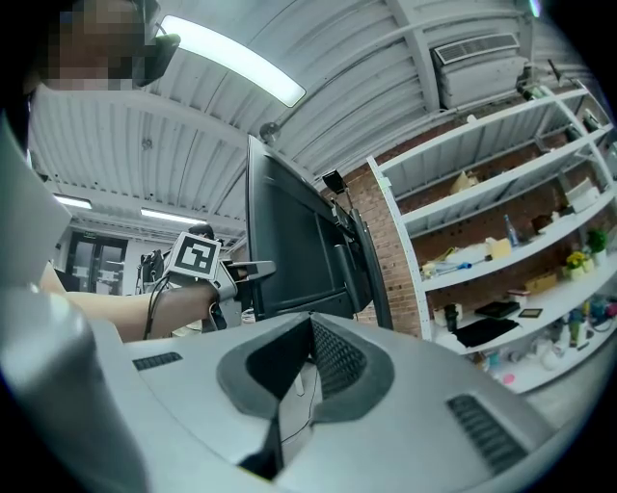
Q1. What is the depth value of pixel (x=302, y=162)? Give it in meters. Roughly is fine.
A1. about 2.0m

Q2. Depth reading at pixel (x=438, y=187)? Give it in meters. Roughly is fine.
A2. about 1.1m

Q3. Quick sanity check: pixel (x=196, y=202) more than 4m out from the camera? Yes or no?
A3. no

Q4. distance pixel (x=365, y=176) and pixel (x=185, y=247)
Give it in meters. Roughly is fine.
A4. about 1.9m

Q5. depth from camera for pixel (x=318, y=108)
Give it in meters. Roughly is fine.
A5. about 1.3m

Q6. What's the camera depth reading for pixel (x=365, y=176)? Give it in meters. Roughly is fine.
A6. about 1.7m

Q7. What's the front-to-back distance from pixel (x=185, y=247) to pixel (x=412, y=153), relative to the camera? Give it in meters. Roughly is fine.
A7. about 0.6m

